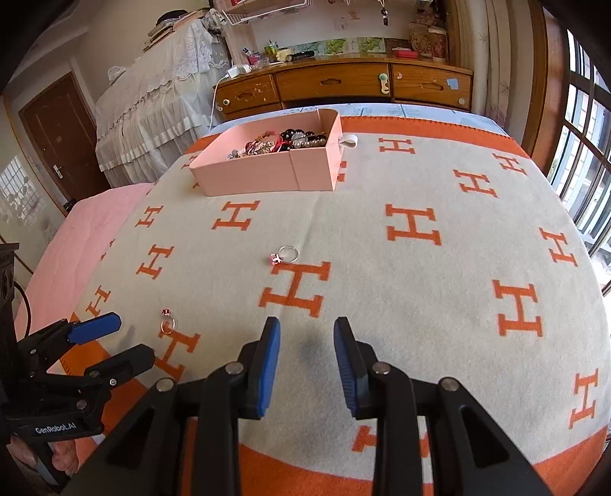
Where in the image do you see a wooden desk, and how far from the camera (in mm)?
(x=344, y=84), 738 millimetres
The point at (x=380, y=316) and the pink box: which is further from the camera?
the pink box
